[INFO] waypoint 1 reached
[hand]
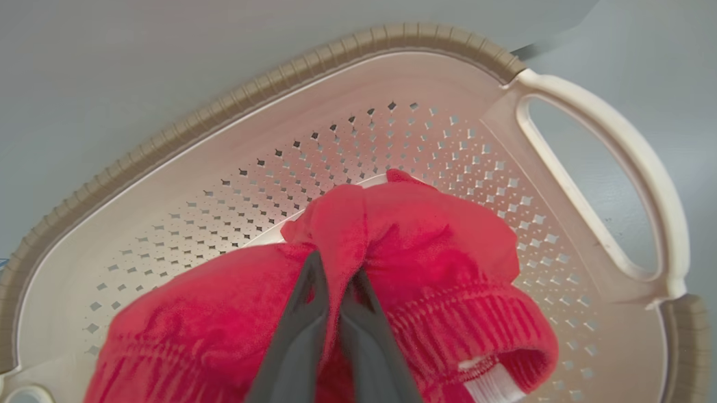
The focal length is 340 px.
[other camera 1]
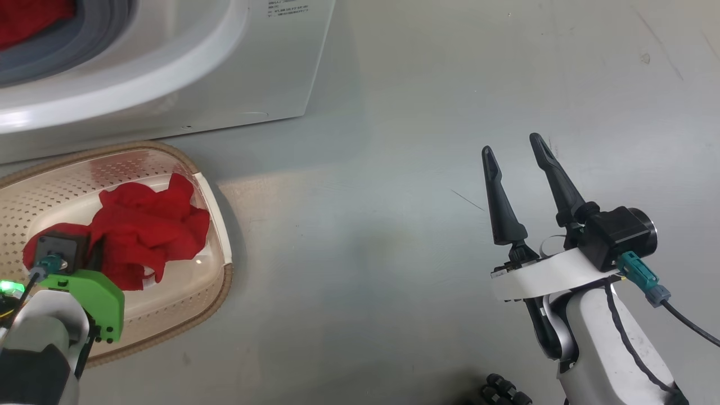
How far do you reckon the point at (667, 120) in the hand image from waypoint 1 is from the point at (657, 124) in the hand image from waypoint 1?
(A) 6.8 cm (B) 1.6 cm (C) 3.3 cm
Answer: B
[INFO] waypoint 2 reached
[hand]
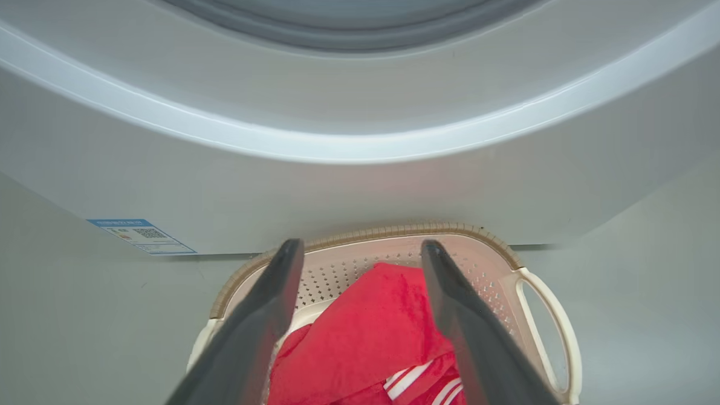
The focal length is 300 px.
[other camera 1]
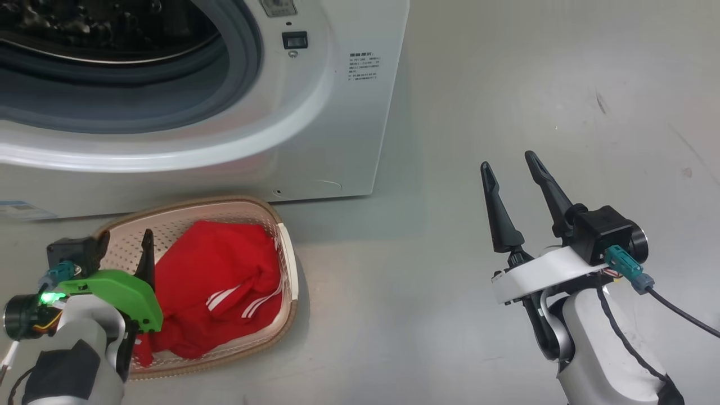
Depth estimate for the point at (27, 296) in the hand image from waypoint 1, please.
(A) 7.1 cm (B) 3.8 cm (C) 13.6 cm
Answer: C
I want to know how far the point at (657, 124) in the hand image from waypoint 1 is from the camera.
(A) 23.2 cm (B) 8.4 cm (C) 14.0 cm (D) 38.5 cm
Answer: D
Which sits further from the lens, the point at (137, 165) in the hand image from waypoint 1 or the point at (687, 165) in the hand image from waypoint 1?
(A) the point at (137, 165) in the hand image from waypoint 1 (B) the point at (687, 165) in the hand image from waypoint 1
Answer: B
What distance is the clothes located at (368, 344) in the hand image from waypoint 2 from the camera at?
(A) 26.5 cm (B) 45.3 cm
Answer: A
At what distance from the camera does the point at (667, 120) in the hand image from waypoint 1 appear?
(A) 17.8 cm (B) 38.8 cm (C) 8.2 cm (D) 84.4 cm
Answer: B
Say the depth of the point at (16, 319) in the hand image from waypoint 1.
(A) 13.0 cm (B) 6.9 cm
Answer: A
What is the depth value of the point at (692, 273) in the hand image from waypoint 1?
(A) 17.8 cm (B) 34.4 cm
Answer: B
